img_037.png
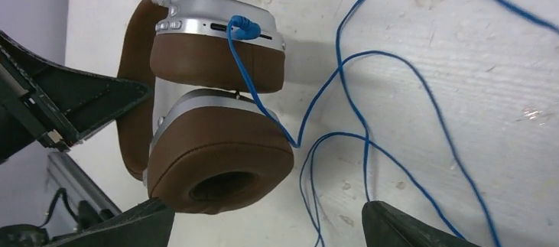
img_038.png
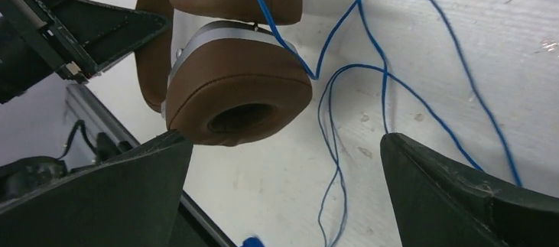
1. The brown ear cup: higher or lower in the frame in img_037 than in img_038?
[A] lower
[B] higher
[A]
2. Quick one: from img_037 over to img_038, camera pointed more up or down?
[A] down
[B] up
[A]
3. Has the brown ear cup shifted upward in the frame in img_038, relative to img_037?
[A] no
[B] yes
[B]
